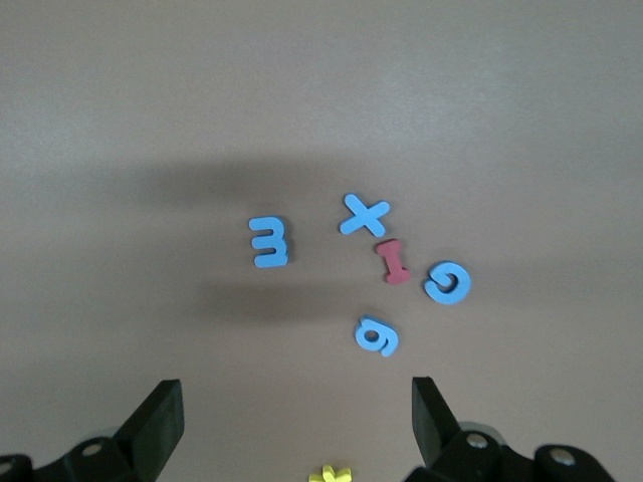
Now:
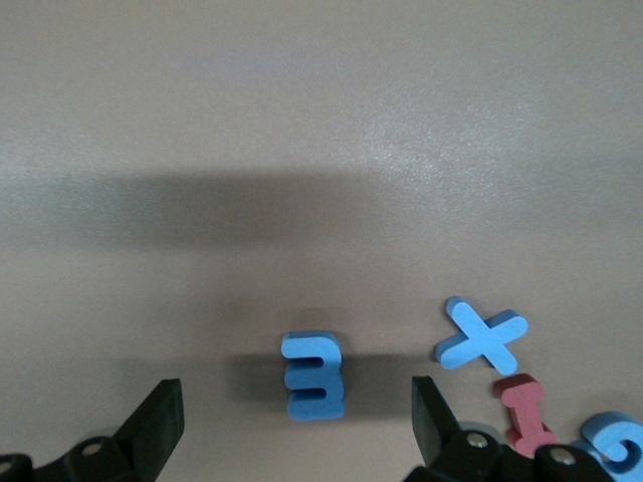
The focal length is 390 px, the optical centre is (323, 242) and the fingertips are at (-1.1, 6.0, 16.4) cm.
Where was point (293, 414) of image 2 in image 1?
[258, 264]
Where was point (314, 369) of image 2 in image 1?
[268, 236]
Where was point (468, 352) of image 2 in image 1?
[356, 224]
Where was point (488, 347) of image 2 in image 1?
[367, 221]
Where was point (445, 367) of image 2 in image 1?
[343, 233]
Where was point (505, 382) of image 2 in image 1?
[380, 243]
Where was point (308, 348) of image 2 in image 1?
[265, 224]
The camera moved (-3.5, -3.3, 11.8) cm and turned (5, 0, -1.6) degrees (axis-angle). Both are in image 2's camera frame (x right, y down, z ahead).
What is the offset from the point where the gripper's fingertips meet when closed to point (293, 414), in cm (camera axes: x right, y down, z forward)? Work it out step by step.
In image 1: (258, 264)
Lens distortion: small
Without the rotation = (258, 264) rotated by (-5, 0, 1.6) degrees = (256, 297)
Disparity in y = 297 - 414 = -117 px
Pixels from centre = 297 - 242 = 55 px
Depth = (focal length × move down - pixels from centre × move ahead) / disparity = (390 × (-3.3) - 55 × 11.8) / (-117) = (-1287 - 649) / (-117) = -1936 / (-117) = 16.5 cm
Right of the camera = (x - centre x) × depth / focal length = (293 - 323) × 16.5 / 390 = -1.3 cm
Down from the camera = (y - centre y) × depth / focal length = (414 - 242) × 16.5 / 390 = 7.3 cm
From the fingertips = (right, down, depth) - fingertips = (-1.3, 7.3, 16.5) - (-1.1, 6.0, 16.4) = (-0.2, 1.3, 0.1) cm
Between the fingers? maybe
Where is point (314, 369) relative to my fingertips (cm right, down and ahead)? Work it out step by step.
In image 1: (268, 236)
Lens distortion: small
Without the rotation = (268, 236) rotated by (-5, 0, 1.6) degrees = (268, 269)
Disparity in y = 269 - 369 = -100 px
Pixels from centre = 269 - 242 = 27 px
Depth = (focal length × move down - pixels from centre × move ahead) / disparity = (390 × (-3.3) - 27 × 11.8) / (-100) = (-1287 - 318.6) / (-100) = -1605.6 / (-100) = 16.1 cm
Right of the camera = (x - centre x) × depth / focal length = (314 - 323) × 16.1 / 390 = -0.4 cm
Down from the camera = (y - centre y) × depth / focal length = (369 - 242) × 16.1 / 390 = 5.2 cm
From the fingertips = (right, down, depth) - fingertips = (-0.4, 5.2, 16.1) - (-1.1, 6.0, 16.4) = (0.7, -0.8, -0.3) cm
Between the fingers? yes
